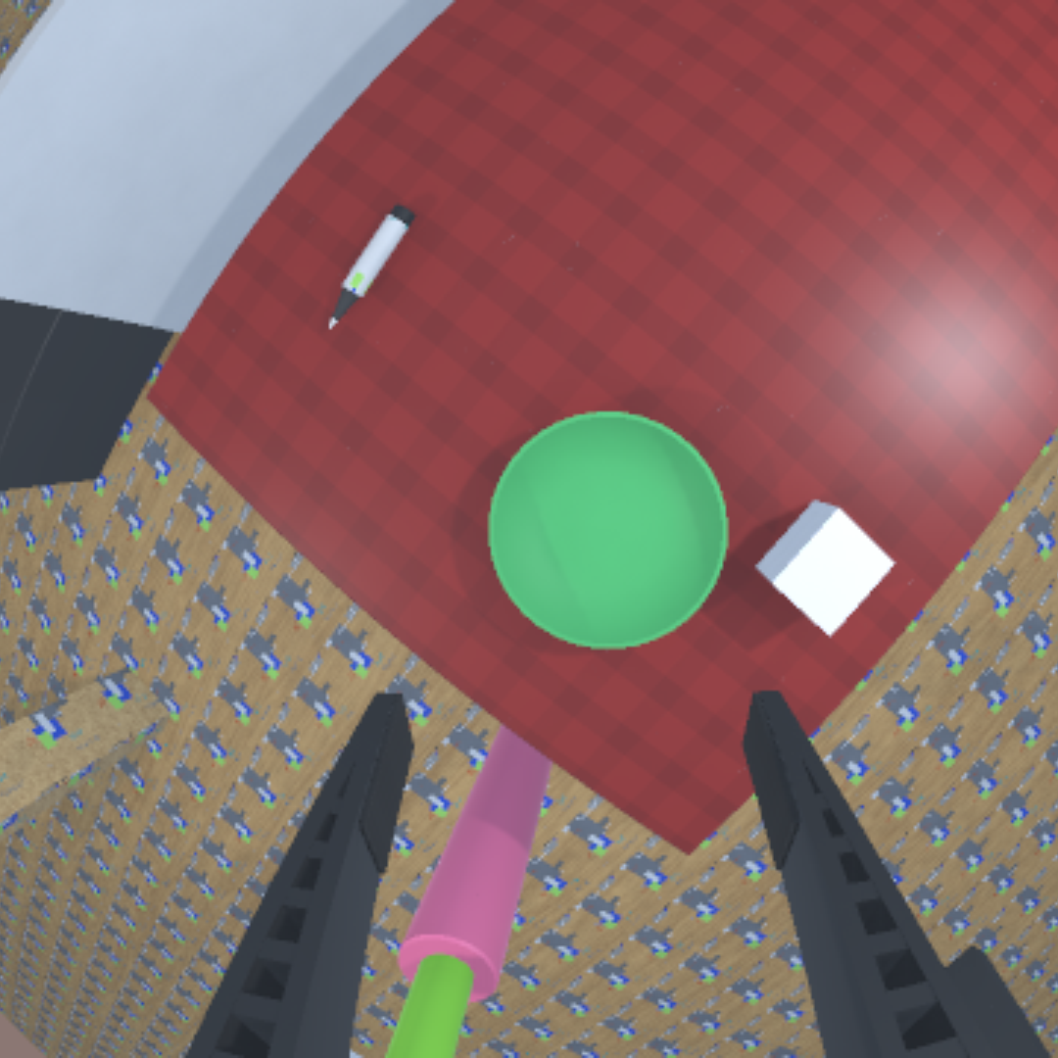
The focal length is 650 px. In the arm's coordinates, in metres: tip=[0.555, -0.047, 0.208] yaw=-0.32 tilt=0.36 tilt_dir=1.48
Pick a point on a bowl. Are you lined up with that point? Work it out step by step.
Bowl: at (606, 530)
Spot straight below the gripper: (616, 527)
Gap right in the picture ≈ -0.006 m
Gap up in the picture ≈ -0.002 m
Picture right, in the arm's axes = (cos(yaw), sin(yaw)) = (cos(-0.32), sin(-0.32)) = (0.949, -0.315)
Picture up, in the arm's axes = (-sin(yaw), cos(yaw)) = (0.315, 0.949)
Move = gap right * picture right + gap up * picture up = -0.006 * (0.949, -0.315) + (-0.002) * (0.315, 0.949) = (-0.006, 0.000) m
Target = tip + move = (0.555, -0.047) + (-0.006, 0.000) = (0.549, -0.047) m
Length of the move = sqrt((-0.006)^2 + 0.000^2) = 0.006 m
Lined up (within 0.02 m)? 0.006 < 0.02, so yes
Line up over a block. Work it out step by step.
Block: at (824, 565)
Spot straight below the gripper: (616, 527)
Gap right in the picture ≈ 0.124 m
Gap up in the picture ≈ -0.015 m
Picture right, in the arm's axes = (cos(yaw), sin(yaw)) = (cos(-0.32), sin(-0.32)) = (0.949, -0.315)
Picture up, in the arm's axes = (-sin(yaw), cos(yaw)) = (0.315, 0.949)
Move = gap right * picture right + gap up * picture up = 0.124 * (0.949, -0.315) + (-0.015) * (0.315, 0.949) = (0.113, -0.053) m
Target = tip + move = (0.555, -0.047) + (0.113, -0.053) = (0.668, -0.100) m
Length of the move = sqrt(0.113^2 + (-0.053)^2) = 0.125 m
Lined up before the move (within 0.02 m)? 0.125 >= 0.02, so no
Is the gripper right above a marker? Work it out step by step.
Marker: at (371, 260)
Spot straight below the gripper: (616, 527)
Gap right in the picture ≈ -0.163 m
Gap up in the picture ≈ 0.178 m
Picture right, in the arm's axes = (cos(yaw), sin(yaw)) = (cos(-0.32), sin(-0.32)) = (0.949, -0.315)
Picture up, in the arm's axes = (-sin(yaw), cos(yaw)) = (0.315, 0.949)
Move = gap right * picture right + gap up * picture up = -0.163 * (0.949, -0.315) + 0.178 * (0.315, 0.949) = (-0.099, 0.220) m
Target = tip + move = (0.555, -0.047) + (-0.099, 0.220) = (0.456, 0.173) m
Length of the move = sqrt((-0.099)^2 + 0.220^2) = 0.241 m
Lined up (within 0.02 m)? 0.241 >= 0.02, so no
